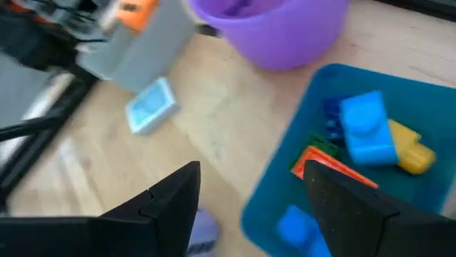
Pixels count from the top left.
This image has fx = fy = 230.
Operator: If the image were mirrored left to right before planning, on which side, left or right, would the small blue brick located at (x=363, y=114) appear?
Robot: left
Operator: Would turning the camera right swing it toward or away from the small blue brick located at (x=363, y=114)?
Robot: toward
